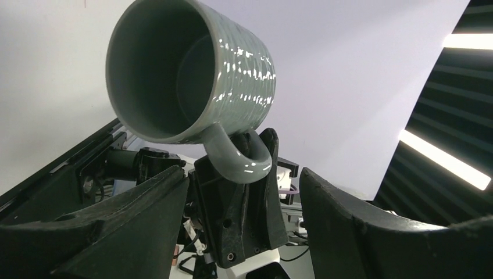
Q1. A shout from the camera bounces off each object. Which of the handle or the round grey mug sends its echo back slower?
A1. the round grey mug

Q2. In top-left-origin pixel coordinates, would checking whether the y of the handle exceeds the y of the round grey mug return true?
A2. yes

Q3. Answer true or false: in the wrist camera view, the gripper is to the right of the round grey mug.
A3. true

